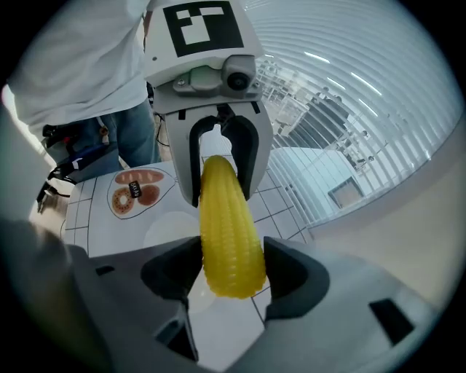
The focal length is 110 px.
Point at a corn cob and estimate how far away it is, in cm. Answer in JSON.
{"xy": [227, 226], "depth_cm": 8.6}
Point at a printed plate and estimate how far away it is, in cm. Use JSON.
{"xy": [134, 191], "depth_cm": 19.0}
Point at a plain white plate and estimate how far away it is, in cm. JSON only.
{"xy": [168, 227], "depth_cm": 17.8}
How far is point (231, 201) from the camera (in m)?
0.100
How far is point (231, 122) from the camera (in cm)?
11.2
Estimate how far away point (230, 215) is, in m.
0.093
